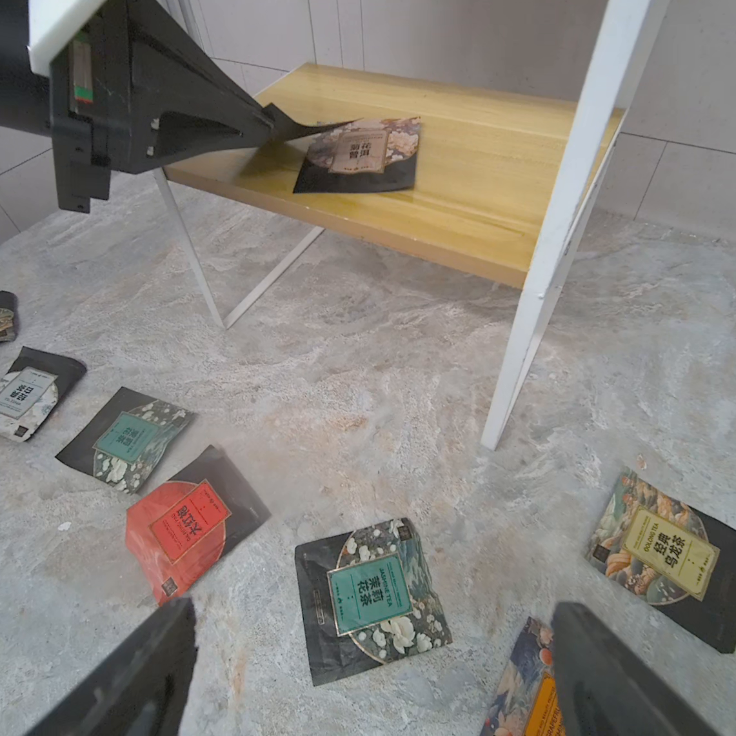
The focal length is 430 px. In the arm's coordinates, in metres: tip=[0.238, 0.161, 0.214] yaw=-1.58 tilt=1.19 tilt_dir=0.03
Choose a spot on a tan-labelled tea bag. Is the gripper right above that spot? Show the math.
Tan-labelled tea bag: at (359, 153)
Going straight down, the gripper lands at: (402, 723)
Error right in the image ≈ -0.014 m
Error up in the image ≈ 0.285 m
Image right, in the arm's axes = (cos(yaw), sin(yaw)) = (cos(-1.58), sin(-1.58)) = (-0.009, -1.000)
Image up, in the arm's axes = (-sin(yaw), cos(yaw)) = (1.000, -0.009)
Move = error right * image right + error up * image up = -0.014 * (-0.009, -1.000) + 0.285 * (1.000, -0.009) = (0.285, 0.011) m
Goal = tip + move = (0.238, 0.161) + (0.285, 0.011) = (0.523, 0.172) m
Length of the move = sqrt(0.285^2 + 0.011^2) = 0.285 m
Lined up (within 0.02 m)? 0.285 >= 0.02, so no
